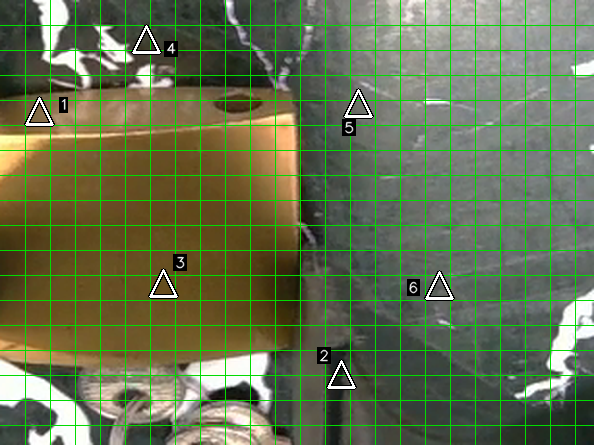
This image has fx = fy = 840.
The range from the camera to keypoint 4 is 13 cm.
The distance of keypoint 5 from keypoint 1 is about 5 cm.
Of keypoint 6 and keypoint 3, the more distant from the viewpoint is keypoint 6.
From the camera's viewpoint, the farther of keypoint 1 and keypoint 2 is keypoint 1.
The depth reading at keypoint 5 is 14 cm.
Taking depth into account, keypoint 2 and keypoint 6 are 7 cm apart.
